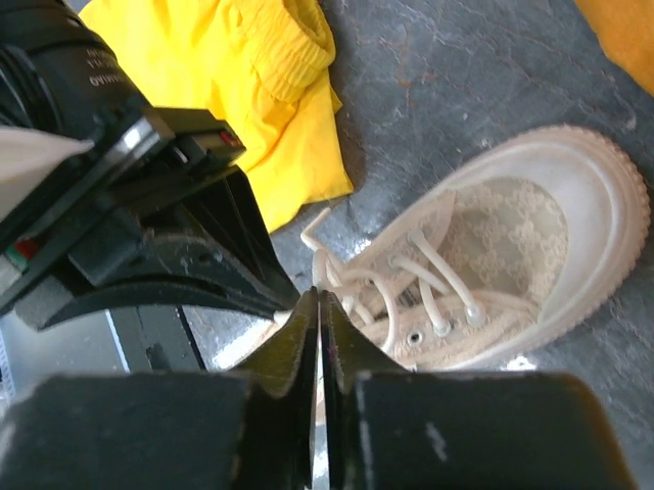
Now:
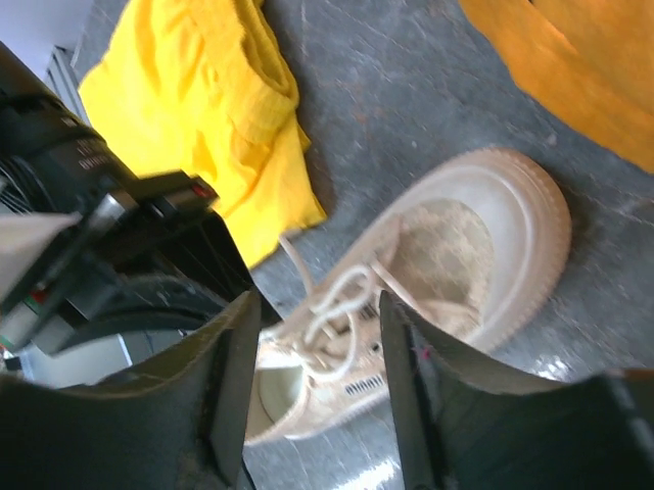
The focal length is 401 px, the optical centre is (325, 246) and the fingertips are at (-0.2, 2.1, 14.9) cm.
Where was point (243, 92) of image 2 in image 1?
[274, 39]
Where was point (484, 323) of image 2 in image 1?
[543, 320]
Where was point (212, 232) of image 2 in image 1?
[235, 191]
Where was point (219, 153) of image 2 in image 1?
[236, 108]
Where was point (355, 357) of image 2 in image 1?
[392, 344]
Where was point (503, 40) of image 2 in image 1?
[599, 1]
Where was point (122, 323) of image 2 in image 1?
[130, 292]
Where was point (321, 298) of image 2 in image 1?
[354, 277]
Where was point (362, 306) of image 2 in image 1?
[401, 291]
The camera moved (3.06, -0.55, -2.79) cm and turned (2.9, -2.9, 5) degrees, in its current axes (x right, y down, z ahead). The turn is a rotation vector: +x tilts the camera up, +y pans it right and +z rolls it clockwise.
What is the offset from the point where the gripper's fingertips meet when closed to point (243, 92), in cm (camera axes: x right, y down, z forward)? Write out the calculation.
In image 1: (274, 39)
Lens distortion: small
Corrected for the turn = (274, 39) rotated by (-2.9, 2.9, -5) degrees = (279, 69)
Parallax in x = 279 − 243 = 36 px
Pixels from centre = 279 − 325 = -46 px
Depth = (focal length × move right − pixels from centre × move ahead) / parallax = (401 × 3.06 − (-46) × (-2.79)) / 36 = (1227.06 − 128.34) / 36 = 1098.72 / 36 = 30.5 cm
Right of the camera = (x − centre x) × depth / focal length = (243 − 325) × 30.5 / 401 = -6.2 cm
Down from the camera = (y − centre y) × depth / focal length = (92 − 246) × 30.5 / 401 = -11.7 cm
From the fingertips = (right, down, depth) − fingertips = (-6.2, -11.7, 30.5) − (-0.2, 2.1, 14.9) = (-6.0, -13.8, 15.6) cm
Between the fingers? no
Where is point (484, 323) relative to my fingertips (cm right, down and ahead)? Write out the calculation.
In image 1: (543, 320)
Lens distortion: small
Corrected for the turn = (543, 320) rotated by (-2.9, 2.9, -5) degrees = (579, 323)
Parallax in x = 579 − 484 = 95 px
Pixels from centre = 579 − 325 = 254 px
Depth = (focal length × move right − pixels from centre × move ahead) / parallax = (401 × 3.06 − 254 × (-2.79)) / 95 = (1227.06 − (-708.66)) / 95 = 1935.72 / 95 = 20.4 cm
Right of the camera = (x − centre x) × depth / focal length = (484 − 325) × 20.4 / 401 = 8.1 cm
Down from the camera = (y − centre y) × depth / focal length = (323 − 246) × 20.4 / 401 = 3.9 cm
From the fingertips = (right, down, depth) − fingertips = (8.1, 3.9, 20.4) − (-0.2, 2.1, 14.9) = (8.3, 1.8, 5.5) cm
Between the fingers? no
